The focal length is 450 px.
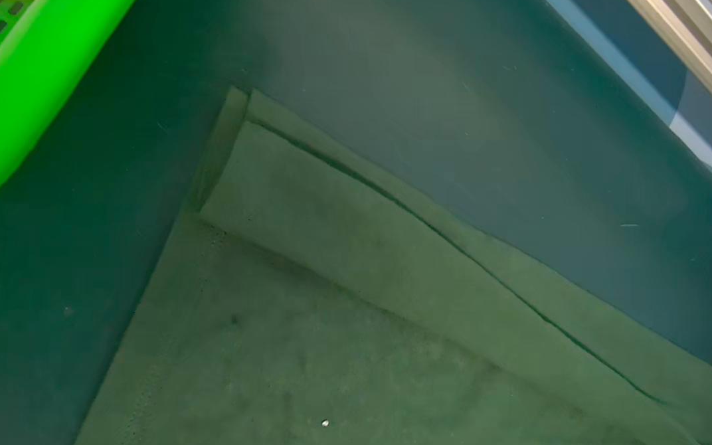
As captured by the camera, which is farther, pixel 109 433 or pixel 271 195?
pixel 271 195

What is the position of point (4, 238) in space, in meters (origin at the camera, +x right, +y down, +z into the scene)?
(-0.141, 0.006, 0.173)

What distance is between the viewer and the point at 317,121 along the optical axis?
0.851 ft

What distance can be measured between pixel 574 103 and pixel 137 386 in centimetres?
37.4

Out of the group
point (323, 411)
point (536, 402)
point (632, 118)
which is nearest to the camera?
point (323, 411)

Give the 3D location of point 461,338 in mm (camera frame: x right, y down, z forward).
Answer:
(63, 66, 266)

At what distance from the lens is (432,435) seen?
241 mm

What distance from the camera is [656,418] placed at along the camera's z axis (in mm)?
322

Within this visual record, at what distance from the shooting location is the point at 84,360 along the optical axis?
175 millimetres

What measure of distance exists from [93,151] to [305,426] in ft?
0.507

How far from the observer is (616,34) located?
0.409 meters

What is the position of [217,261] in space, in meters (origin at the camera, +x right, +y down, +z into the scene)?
(-0.067, 0.018, 0.211)

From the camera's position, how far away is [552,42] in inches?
15.36

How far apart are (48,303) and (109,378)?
3.8cm

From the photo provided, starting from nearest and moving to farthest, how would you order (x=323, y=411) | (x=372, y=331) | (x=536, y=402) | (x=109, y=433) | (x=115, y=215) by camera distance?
(x=109, y=433)
(x=115, y=215)
(x=323, y=411)
(x=372, y=331)
(x=536, y=402)

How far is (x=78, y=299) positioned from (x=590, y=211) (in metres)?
0.351

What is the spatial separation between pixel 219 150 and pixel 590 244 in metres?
0.281

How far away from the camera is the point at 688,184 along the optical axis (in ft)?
1.453

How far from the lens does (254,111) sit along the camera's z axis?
0.237 metres

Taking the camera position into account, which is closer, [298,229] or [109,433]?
[109,433]

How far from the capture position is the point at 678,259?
40.3 centimetres

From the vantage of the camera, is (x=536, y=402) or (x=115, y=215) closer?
(x=115, y=215)
